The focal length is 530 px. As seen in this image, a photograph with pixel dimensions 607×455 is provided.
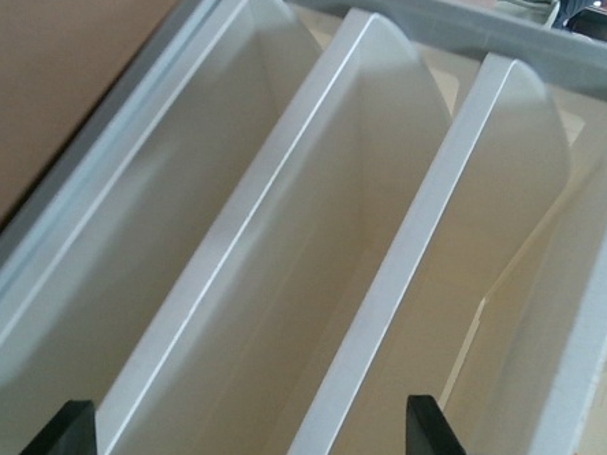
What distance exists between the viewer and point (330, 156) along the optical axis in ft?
0.88

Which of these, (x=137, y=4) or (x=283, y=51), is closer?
(x=137, y=4)

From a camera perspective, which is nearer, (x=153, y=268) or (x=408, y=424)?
(x=408, y=424)

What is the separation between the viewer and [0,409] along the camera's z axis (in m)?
0.23

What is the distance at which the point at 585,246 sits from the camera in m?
0.21

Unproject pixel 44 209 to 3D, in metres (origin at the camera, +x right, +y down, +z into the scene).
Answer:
(-0.106, -0.007, 0.213)

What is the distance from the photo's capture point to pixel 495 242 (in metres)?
0.37

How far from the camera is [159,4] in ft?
0.80

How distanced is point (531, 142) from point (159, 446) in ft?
0.73

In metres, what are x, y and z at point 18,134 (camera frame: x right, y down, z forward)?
(-0.113, -0.037, 0.204)

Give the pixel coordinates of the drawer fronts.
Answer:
(297, 284)

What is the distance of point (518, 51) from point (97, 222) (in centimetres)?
19.5

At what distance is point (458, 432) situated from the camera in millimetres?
286

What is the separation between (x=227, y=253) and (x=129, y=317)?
0.378 feet

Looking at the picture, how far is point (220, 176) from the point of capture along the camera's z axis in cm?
31.0

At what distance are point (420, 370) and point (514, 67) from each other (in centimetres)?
30.6

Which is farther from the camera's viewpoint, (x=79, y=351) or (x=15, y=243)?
(x=79, y=351)

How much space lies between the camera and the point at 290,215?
250mm
